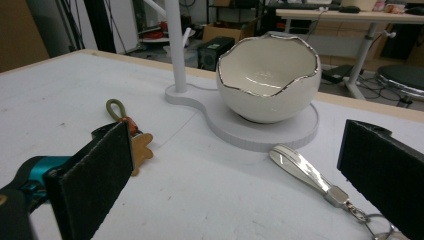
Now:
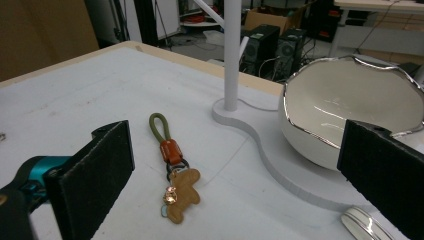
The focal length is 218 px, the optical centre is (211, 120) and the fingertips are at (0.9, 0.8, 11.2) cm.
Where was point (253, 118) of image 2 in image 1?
[201, 96]
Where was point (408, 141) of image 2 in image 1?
[304, 84]
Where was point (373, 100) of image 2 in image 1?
[287, 66]
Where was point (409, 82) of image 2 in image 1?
[305, 47]
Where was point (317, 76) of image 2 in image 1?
[246, 53]
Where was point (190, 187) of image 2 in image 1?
[144, 147]
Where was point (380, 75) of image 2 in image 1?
[287, 44]
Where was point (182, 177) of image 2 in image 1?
[137, 141]
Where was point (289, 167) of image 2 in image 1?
[230, 126]
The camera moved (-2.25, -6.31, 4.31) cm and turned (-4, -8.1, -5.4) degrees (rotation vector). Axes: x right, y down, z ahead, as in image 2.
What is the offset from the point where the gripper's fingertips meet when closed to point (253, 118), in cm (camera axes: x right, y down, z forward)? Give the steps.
Same point in image 1: (201, 96)
Lens distortion: small
With the camera's turn undone = (201, 96) rotated by (4, 8.1, 5.4) degrees = (235, 81)
Disparity in y = 81 - 118 = -37 px
Pixels from centre = 81 - 120 = -39 px
Depth = (focal length * move down - pixels from centre * move ahead) / disparity = (218 * (-6.31) - (-39) * 4.31) / (-37) = (-1375.58 - (-168.09)) / (-37) = -1207.49 / (-37) = 32.6 cm
Right of the camera = (x - centre x) * depth / focal length = (253 - 211) * 32.6 / 218 = 6.3 cm
Down from the camera = (y - centre y) * depth / focal length = (118 - 120) * 32.6 / 218 = -0.3 cm
Offset = (right, down, depth) - fingertips = (6.3, -0.3, 32.6) - (0.9, 0.8, 11.2) = (5.4, -1.1, 21.4) cm
Is that point where the fingertips would close? no
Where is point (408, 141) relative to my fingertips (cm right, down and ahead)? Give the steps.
Same point in image 1: (304, 84)
Lens distortion: small
With the camera's turn undone = (304, 84) rotated by (4, 8.1, 5.4) degrees = (349, 76)
Disparity in y = 76 - 141 = -65 px
Pixels from centre = 76 - 120 = -44 px
Depth = (focal length * move down - pixels from centre * move ahead) / disparity = (218 * (-6.31) - (-44) * 4.31) / (-65) = (-1375.58 - (-189.64)) / (-65) = -1185.94 / (-65) = 18.2 cm
Right of the camera ≈ 16.6 cm
Down from the camera ≈ 1.8 cm
Offset = (right, down, depth) - fingertips = (16.6, 1.8, 18.2) - (0.9, 0.8, 11.2) = (15.7, 1.0, 7.0) cm
Is that point where the fingertips would close? no
